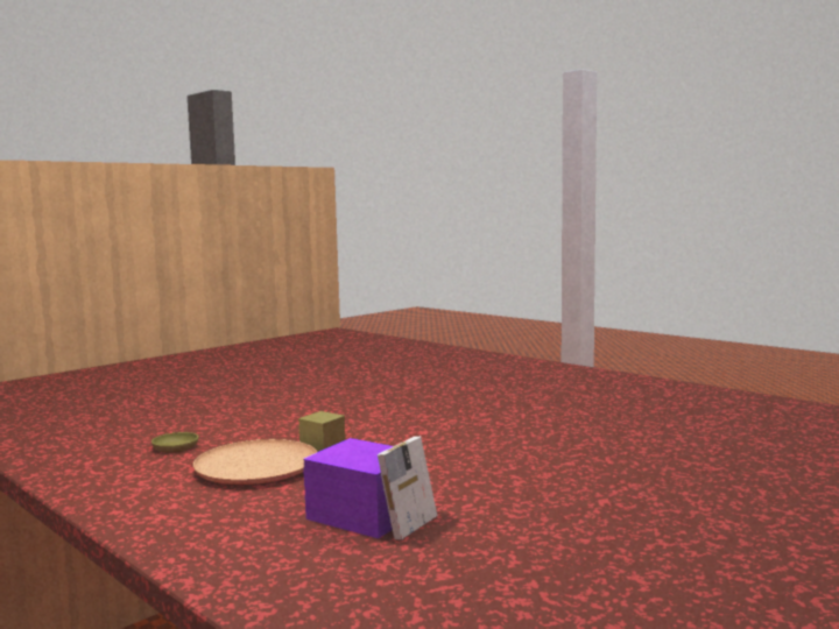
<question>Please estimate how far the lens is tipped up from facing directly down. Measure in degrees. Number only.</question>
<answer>82</answer>
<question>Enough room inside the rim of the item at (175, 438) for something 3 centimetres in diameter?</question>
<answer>yes</answer>
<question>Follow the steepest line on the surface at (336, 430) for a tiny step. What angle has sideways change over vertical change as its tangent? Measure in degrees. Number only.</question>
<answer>0</answer>
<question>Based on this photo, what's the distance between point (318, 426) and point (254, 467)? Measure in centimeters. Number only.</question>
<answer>10</answer>
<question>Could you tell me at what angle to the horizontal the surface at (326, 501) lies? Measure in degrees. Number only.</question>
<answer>90</answer>
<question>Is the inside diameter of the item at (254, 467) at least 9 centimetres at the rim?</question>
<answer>yes</answer>
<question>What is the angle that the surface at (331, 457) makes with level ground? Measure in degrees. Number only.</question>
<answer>0</answer>
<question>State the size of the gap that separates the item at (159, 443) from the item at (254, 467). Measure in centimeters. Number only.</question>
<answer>5</answer>
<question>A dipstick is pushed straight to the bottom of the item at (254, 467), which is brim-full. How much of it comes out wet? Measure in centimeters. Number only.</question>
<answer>1</answer>
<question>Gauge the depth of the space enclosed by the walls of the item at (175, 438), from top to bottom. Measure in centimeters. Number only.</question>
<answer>1</answer>
